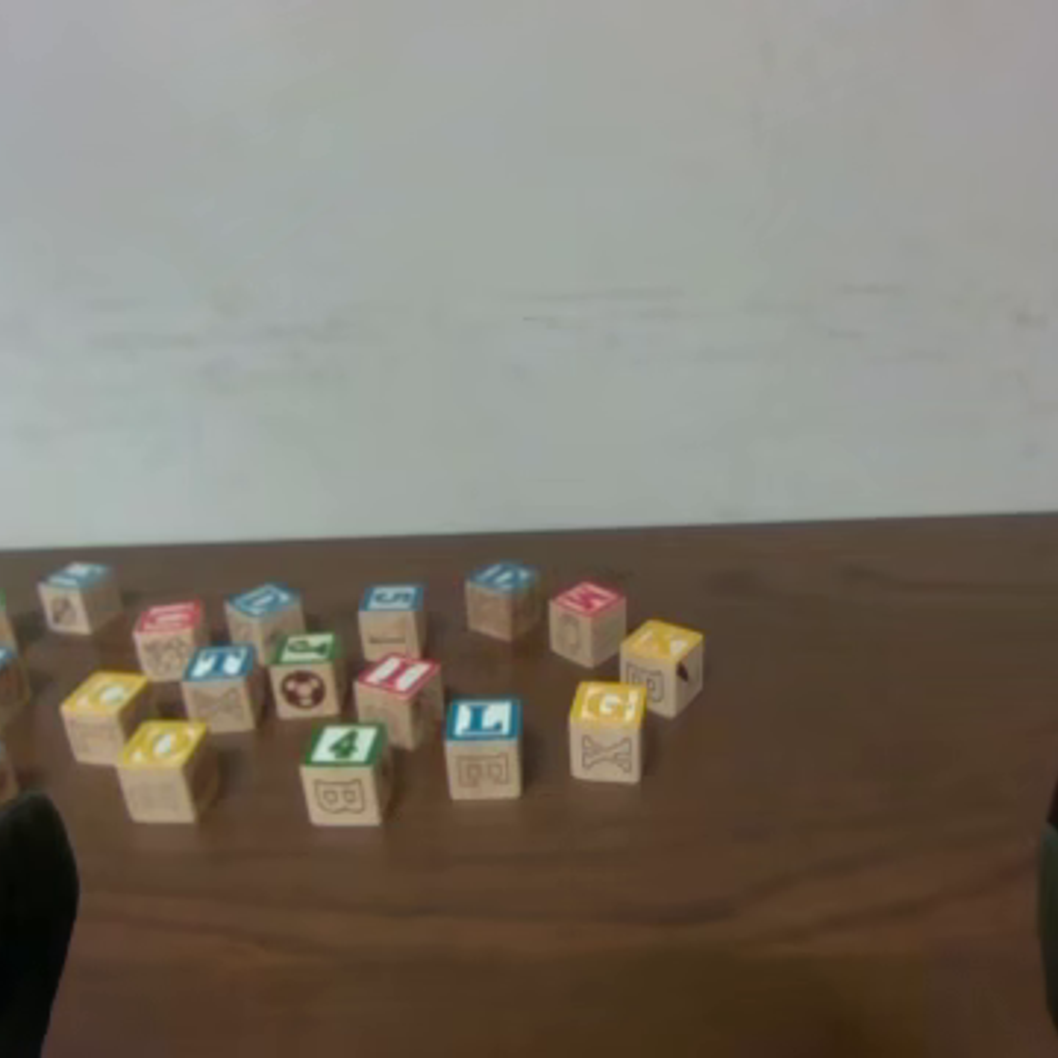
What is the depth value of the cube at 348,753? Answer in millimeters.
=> 387
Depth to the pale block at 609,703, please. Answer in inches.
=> 16.1
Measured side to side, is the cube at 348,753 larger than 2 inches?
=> no
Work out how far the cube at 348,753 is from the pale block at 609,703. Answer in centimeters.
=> 11.1
